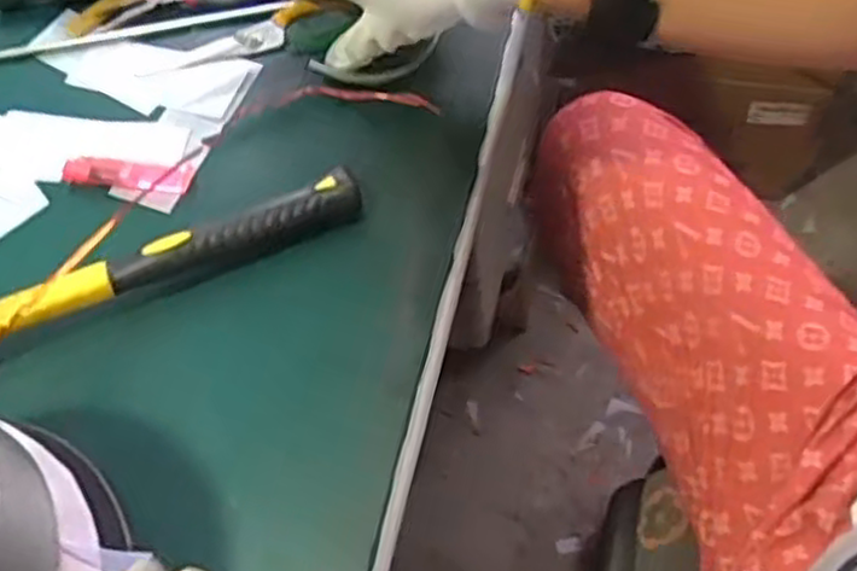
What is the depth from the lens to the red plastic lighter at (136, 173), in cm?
51.2
